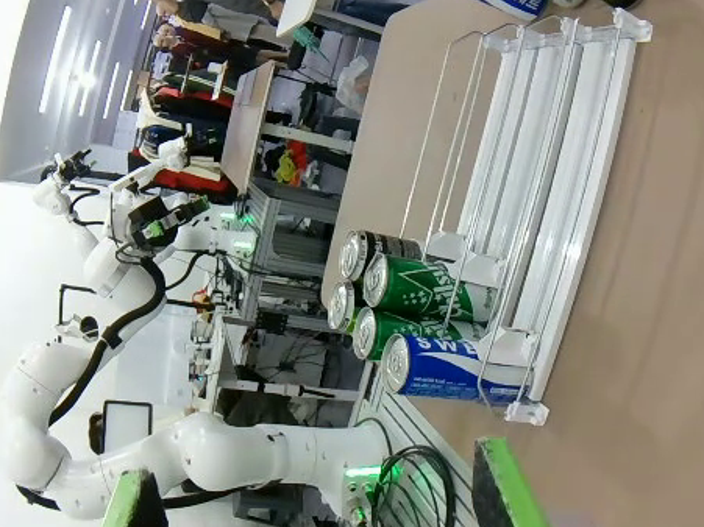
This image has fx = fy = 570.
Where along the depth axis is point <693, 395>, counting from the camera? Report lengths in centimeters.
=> Around 34.3 cm.
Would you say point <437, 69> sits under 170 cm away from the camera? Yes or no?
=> Yes.
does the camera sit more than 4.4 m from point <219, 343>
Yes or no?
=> No.
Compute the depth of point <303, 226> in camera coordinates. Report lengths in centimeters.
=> Around 300.0 cm.
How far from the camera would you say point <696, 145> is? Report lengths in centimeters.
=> Around 37.5 cm.
